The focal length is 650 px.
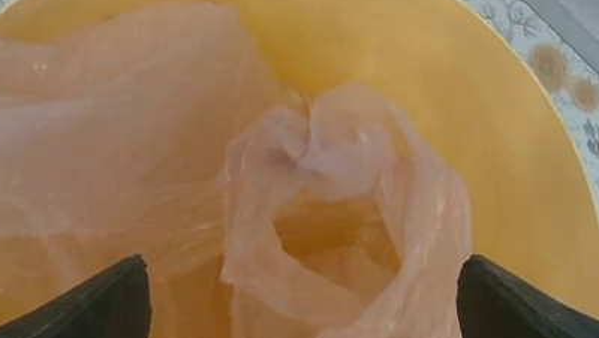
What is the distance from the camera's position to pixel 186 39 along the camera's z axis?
203mm

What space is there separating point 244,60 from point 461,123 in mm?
93

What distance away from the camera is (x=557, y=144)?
0.229 m

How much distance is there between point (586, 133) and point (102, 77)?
0.447 m

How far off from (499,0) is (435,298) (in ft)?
1.224

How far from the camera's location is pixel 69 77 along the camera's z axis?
0.185 meters

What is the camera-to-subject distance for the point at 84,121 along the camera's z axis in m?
0.180

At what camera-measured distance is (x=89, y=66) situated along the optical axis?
0.189 meters

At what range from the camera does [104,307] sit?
0.377 ft

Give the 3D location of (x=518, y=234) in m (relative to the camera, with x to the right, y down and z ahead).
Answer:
(0.087, 0.026, 0.256)

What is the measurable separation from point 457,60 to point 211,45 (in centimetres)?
9.2

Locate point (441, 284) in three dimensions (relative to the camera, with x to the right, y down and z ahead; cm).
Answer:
(4.8, 4.0, 21.9)

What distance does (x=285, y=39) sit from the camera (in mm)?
244

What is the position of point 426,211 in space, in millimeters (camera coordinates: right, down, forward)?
(42, 14, 217)

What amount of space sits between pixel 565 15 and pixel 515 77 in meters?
0.358

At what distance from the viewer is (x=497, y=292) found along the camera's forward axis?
11.7cm

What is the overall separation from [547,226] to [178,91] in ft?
0.475

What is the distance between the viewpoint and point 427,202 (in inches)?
8.54
